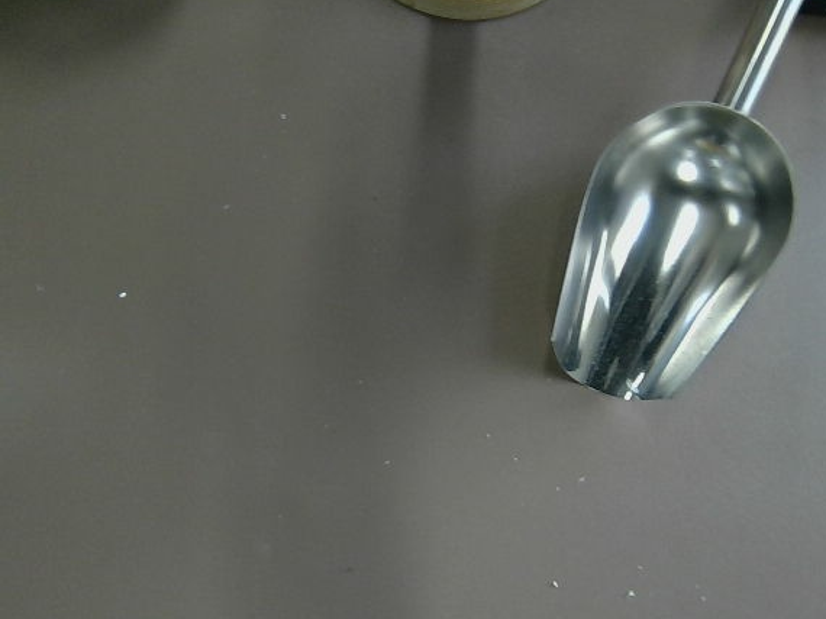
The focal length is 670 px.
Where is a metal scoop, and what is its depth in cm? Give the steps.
Position in the image: (687, 205)
Opposite edges: (599, 159), (789, 211)
Apparent size = √((789 - 599)² + (211 - 159)²) = 197 px
Real size ≈ 9.4 cm
Depth = focal length × real size / apparent size = 670 × 9.4 / 197 = 32.0 cm
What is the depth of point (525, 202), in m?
0.36
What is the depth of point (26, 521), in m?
0.34
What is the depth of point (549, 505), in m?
0.35
